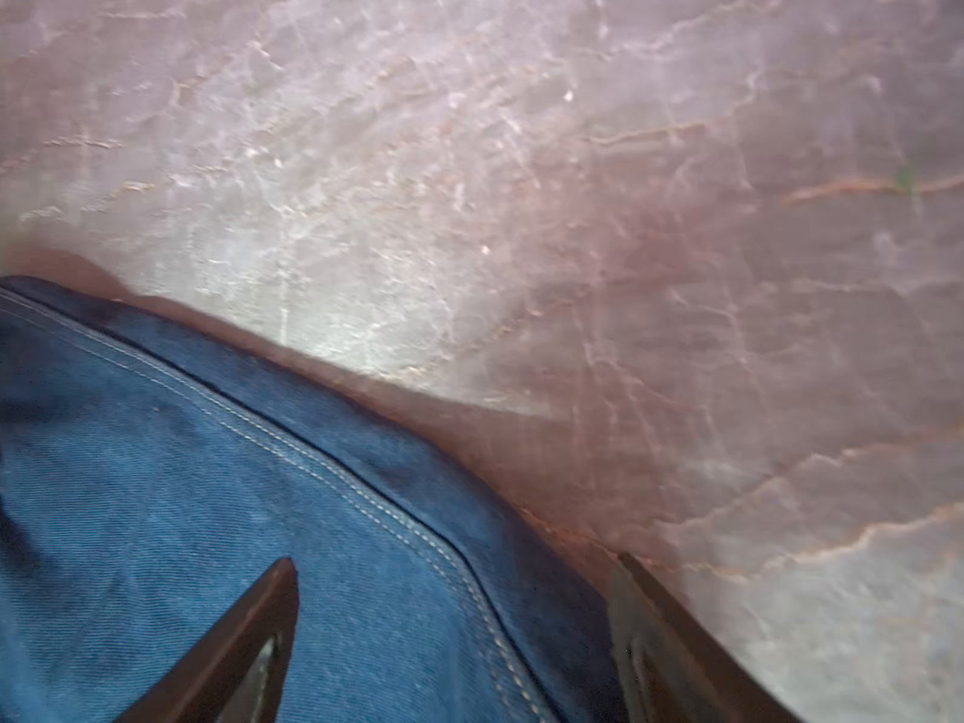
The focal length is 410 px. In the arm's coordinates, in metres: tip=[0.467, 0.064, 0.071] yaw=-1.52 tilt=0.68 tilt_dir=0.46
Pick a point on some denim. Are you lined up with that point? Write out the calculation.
Denim: pixel (170, 465)
Spot straight below the gripper: (476, 541)
Gap right in the image ≈ -0.135 m
Gap up in the image ≈ 0.017 m
Image right, in the arm's axes = (cos(yaw), sin(yaw)) = (cos(-1.52), sin(-1.52)) = (0.051, -0.999)
Image up, in the arm's axes = (-sin(yaw), cos(yaw)) = (0.999, 0.051)
Move = gap right × image right + gap up × image up = -0.135 × (0.051, -0.999) + 0.017 × (0.999, 0.051) = (0.010, 0.136) m
Target = tip + move = (0.467, 0.064) + (0.010, 0.136) = (0.477, 0.200) m
Distance to move = √(0.010² + 0.136²) = 0.136 m
Lined up (within 0.02 m)? 0.136 ≥ 0.02, so no
